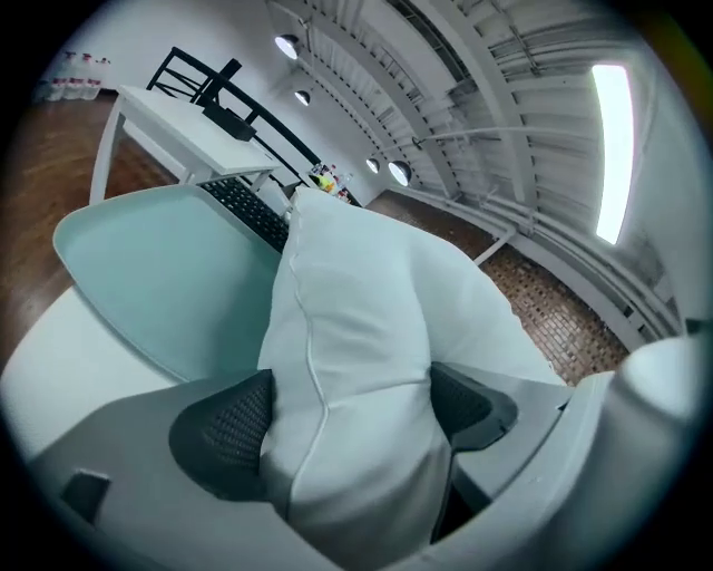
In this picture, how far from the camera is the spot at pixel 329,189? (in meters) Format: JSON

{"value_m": 0.805}

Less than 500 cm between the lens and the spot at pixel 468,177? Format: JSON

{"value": true}

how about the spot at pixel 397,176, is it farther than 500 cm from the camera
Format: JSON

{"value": false}

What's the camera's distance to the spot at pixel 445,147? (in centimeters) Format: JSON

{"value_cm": 244.8}

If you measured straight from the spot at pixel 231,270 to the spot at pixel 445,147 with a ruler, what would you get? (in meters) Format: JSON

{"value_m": 3.857}

